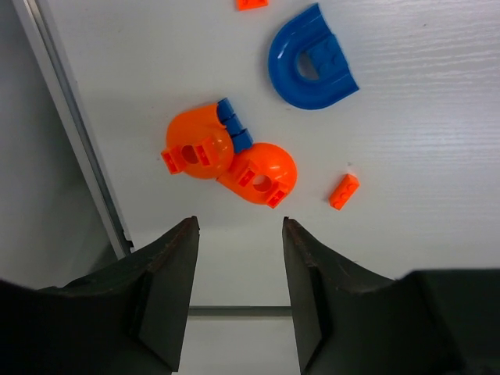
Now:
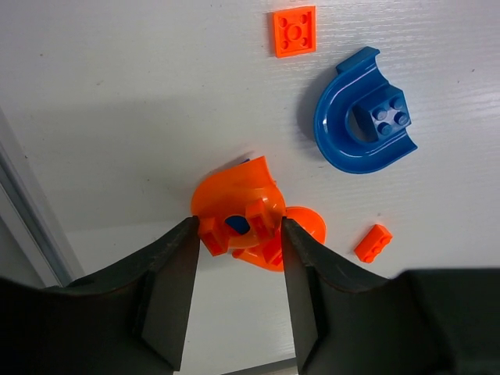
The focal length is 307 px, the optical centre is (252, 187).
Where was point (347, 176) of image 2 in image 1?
[311, 120]
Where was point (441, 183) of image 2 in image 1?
[409, 137]
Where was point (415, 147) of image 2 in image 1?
[357, 88]
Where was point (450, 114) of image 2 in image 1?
[406, 66]
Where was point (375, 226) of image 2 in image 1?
[346, 175]
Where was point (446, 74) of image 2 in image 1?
[395, 27]
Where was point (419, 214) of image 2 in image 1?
[391, 169]
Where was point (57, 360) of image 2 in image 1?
on the gripper
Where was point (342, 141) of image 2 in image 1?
[291, 80]
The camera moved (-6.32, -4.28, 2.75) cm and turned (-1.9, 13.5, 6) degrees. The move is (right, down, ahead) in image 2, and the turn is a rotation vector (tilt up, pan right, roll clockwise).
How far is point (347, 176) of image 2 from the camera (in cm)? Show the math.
Same point in image 1: (311, 120)
Lens distortion: small
Corrected for the turn = (311, 120) rotated by (1.9, -13.5, -6) degrees = (230, 108)
Parallax in x = 230 - 347 = -117 px
Pixels from centre = 230 - 252 = -22 px
Depth = (focal length * move right - pixels from centre * move ahead) / parallax = (307 * (-6.32) - (-22) * 2.75) / (-117) = (-1940.24 - (-60.5)) / (-117) = -1879.74 / (-117) = 16.1 cm
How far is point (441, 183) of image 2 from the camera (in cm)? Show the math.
Same point in image 1: (409, 137)
Lens distortion: small
Corrected for the turn = (409, 137) rotated by (1.9, -13.5, -6) degrees = (321, 120)
Parallax in x = 321 - 441 = -120 px
Pixels from centre = 321 - 252 = 69 px
Depth = (focal length * move right - pixels from centre * move ahead) / parallax = (307 * (-6.32) - 69 * 2.75) / (-120) = (-1940.24 - 189.75) / (-120) = -2129.99 / (-120) = 17.7 cm
